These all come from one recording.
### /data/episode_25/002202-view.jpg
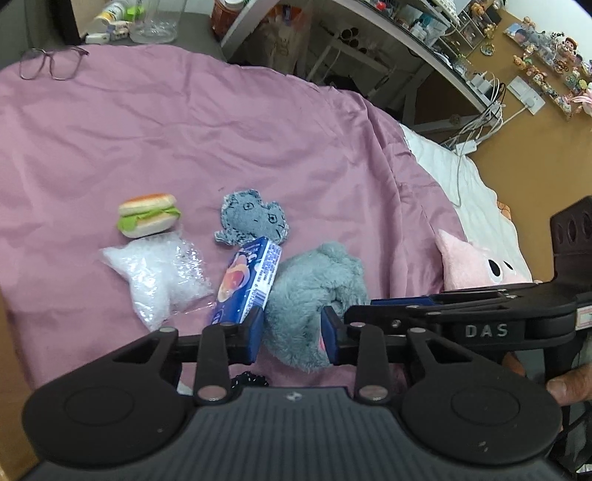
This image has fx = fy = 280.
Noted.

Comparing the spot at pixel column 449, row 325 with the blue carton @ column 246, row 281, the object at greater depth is the blue carton @ column 246, row 281.
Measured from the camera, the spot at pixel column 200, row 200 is 25.4cm away.
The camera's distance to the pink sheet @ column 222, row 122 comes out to 32.6cm.
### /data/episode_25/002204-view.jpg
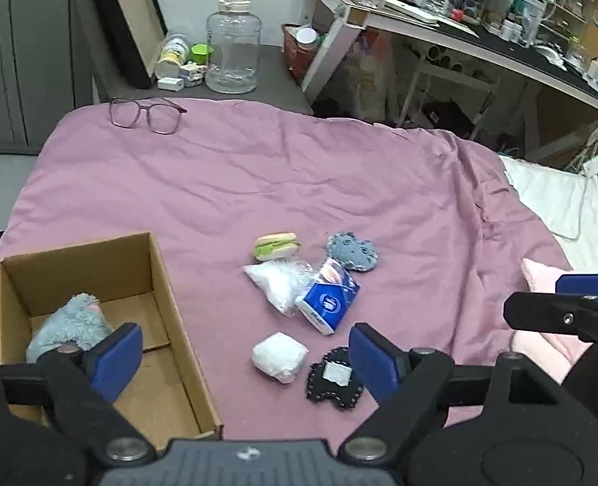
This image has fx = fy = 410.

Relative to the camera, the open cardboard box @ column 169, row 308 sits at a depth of 34.0cm.
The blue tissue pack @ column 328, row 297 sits 43.6cm from the camera.
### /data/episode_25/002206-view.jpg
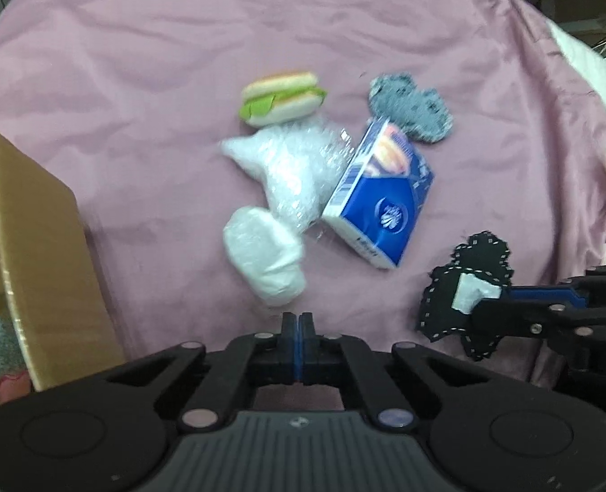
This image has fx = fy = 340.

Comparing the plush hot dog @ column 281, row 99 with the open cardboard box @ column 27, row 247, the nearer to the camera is the open cardboard box.
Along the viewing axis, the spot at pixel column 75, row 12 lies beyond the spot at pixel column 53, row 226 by 9.4cm.
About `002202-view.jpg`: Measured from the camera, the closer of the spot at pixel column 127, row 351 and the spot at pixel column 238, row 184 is the spot at pixel column 127, row 351.
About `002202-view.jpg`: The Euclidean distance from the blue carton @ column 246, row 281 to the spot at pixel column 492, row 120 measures 109.5cm.
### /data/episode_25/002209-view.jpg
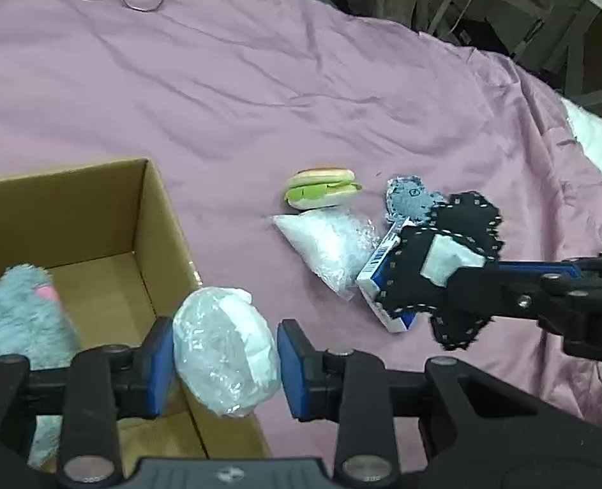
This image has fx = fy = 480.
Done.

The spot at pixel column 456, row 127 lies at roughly 54.0cm from the camera.
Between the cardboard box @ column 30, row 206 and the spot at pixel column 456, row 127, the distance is 47.4cm.
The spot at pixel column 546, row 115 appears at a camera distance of 65.6cm.
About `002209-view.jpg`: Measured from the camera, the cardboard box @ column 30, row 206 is 22.5cm away.
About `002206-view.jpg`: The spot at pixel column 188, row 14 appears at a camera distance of 24.0cm.
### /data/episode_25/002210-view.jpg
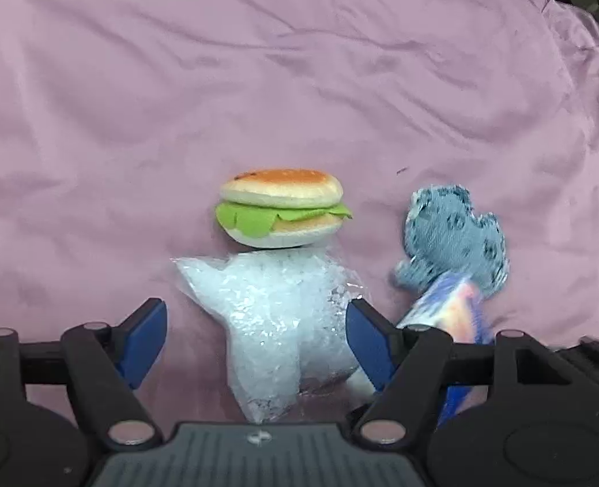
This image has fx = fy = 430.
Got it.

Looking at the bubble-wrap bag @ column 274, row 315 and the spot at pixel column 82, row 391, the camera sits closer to the spot at pixel column 82, row 391.
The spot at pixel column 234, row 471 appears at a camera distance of 5.4cm.
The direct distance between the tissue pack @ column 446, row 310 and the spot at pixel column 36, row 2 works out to 29.5cm.
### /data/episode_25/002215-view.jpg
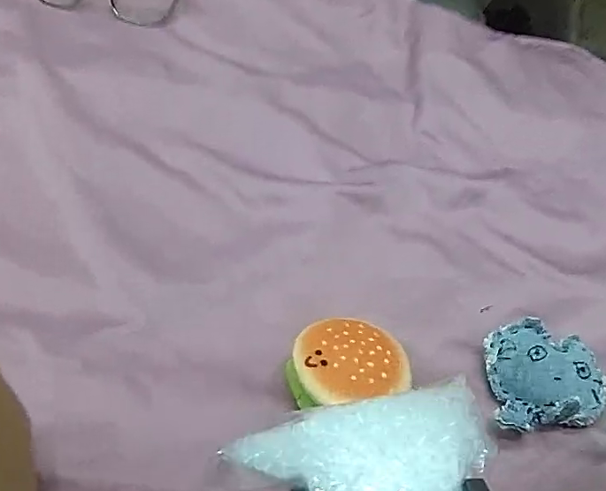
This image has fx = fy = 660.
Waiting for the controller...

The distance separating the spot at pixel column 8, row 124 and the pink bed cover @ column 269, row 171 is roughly 16.4cm.
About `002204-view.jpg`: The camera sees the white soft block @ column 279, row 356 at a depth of 38.7cm.
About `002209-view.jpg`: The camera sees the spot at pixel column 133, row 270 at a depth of 30.1cm.
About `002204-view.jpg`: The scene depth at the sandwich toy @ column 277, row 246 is 47.2cm.
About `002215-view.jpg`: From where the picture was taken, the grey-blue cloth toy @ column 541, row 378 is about 28.9cm away.
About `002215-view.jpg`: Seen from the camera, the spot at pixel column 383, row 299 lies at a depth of 33.3cm.
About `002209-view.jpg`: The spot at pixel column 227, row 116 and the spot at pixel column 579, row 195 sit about 49.3cm from each other.
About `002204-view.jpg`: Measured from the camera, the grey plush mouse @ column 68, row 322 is 30.5cm away.
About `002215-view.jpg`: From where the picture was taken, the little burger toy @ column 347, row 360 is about 27.4cm away.
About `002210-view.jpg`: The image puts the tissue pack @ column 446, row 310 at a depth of 16.2cm.
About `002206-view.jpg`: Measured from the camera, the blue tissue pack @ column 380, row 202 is 17.2cm away.
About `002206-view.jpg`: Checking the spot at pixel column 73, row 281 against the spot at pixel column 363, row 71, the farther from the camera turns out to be the spot at pixel column 363, row 71.
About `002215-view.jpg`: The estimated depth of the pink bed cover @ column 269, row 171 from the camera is 38.1cm.
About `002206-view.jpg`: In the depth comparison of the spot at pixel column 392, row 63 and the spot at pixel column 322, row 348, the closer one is the spot at pixel column 322, row 348.
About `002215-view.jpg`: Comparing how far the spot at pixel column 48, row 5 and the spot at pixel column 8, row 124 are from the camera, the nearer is the spot at pixel column 8, row 124.
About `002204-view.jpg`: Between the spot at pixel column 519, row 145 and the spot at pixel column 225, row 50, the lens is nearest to the spot at pixel column 225, row 50.
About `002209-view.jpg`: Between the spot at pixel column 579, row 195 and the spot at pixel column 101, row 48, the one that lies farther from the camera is the spot at pixel column 579, row 195.
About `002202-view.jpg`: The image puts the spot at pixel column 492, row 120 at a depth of 75.6cm.
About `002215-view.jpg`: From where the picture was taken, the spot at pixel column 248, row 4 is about 48.8cm away.
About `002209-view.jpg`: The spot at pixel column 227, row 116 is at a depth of 42.0cm.
